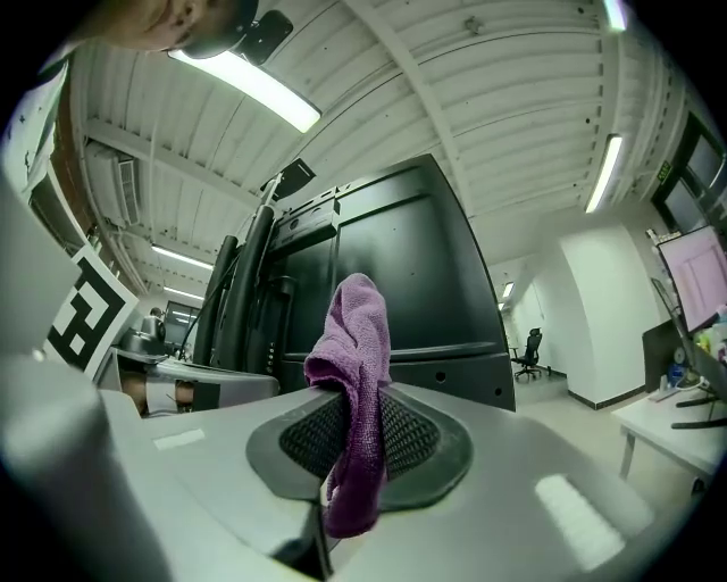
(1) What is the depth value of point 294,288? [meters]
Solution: 0.416 meters
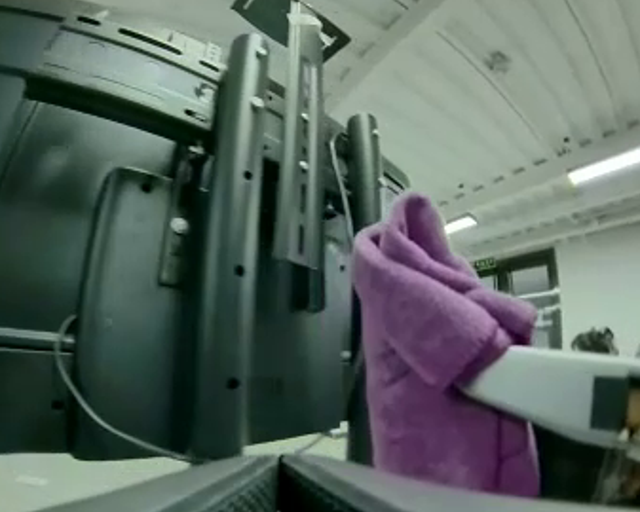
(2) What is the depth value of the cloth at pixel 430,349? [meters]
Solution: 0.120 meters
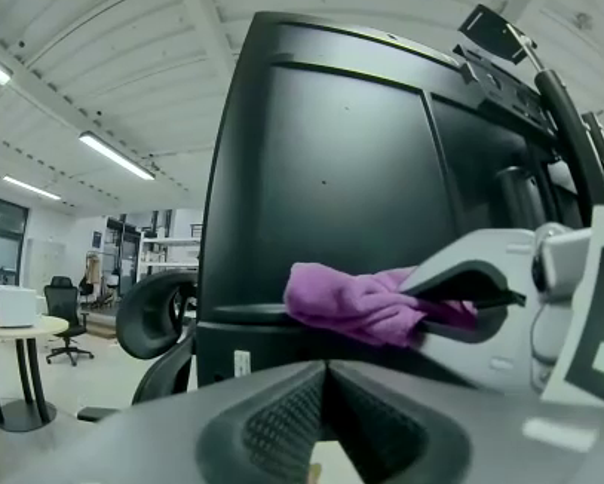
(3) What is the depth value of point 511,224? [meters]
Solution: 0.246 meters
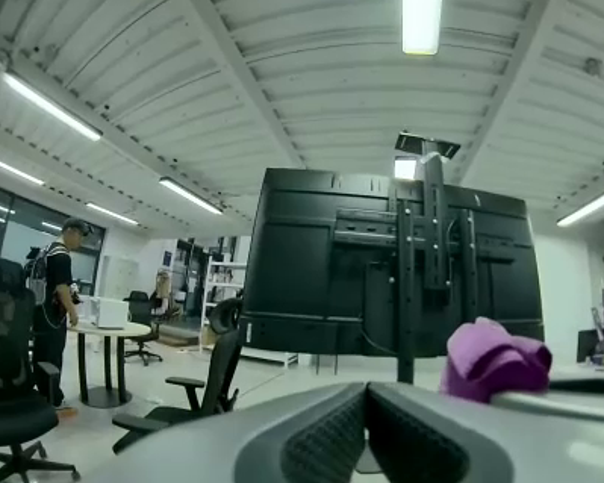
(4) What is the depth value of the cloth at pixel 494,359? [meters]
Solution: 0.084 meters
